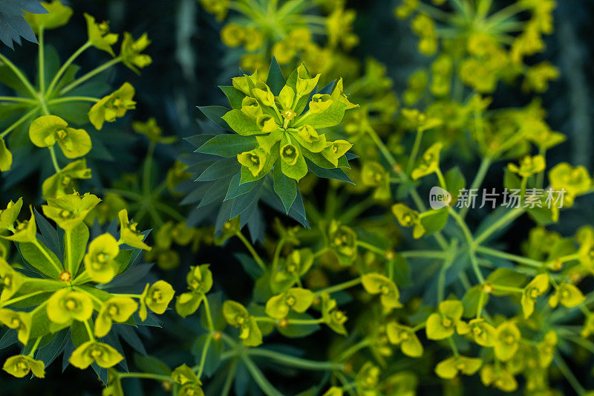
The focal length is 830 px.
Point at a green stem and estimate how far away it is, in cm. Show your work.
Pixel: (90, 75)
Opposite edges: (60, 92), (121, 58)
Span in the image = sqrt((121 - 60)^2 + (92 - 58)^2) = 70 px
Real span: about 2.3 cm
Depth = focal length * real span / span in the image = 830 * 2.3 / 70 = 27.3 cm
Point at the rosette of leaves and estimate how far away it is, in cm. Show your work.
Pixel: (268, 146)
Opposite edges: (194, 216), (341, 79)
Span in the image = sqrt((341 - 194)^2 + (216 - 79)^2) = 201 px
Real span: about 5.7 cm
Depth = focal length * real span / span in the image = 830 * 5.7 / 201 = 23.5 cm
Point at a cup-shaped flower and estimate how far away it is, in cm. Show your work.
Pixel: (59, 135)
Opposite edges: (30, 125), (90, 148)
Span in the image = sqrt((90 - 30)^2 + (148 - 125)^2) = 64 px
Real span: about 1.9 cm
Depth = focal length * real span / span in the image = 830 * 1.9 / 64 = 24.6 cm
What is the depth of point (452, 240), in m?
0.29
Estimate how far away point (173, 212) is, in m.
0.29
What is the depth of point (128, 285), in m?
0.25
